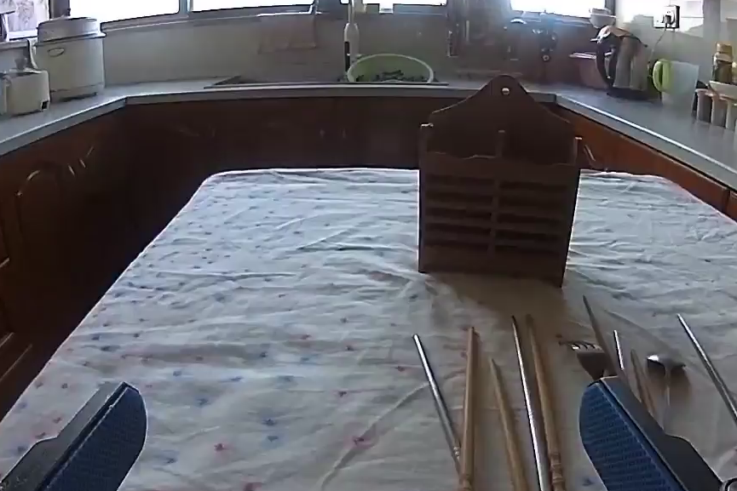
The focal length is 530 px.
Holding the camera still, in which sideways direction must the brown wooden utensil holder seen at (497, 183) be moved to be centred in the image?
Left.
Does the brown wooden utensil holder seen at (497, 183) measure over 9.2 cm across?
Yes.
